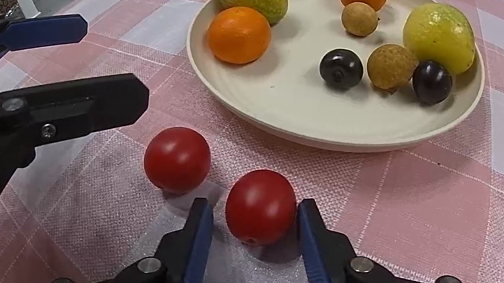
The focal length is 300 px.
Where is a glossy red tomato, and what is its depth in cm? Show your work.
Position in the image: (262, 202)
Edges: (261, 169), (261, 244)
Apparent size = 244 - 169 = 75 px
Actual size ≈ 3.0 cm
Distance from the camera = focal length * actual size / apparent size = 300 * 3.0 / 75 = 12.0 cm
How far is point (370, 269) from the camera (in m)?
0.07
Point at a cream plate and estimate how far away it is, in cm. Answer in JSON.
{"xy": [281, 93], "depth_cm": 17.1}
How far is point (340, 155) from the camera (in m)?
0.15
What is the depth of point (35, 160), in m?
0.16
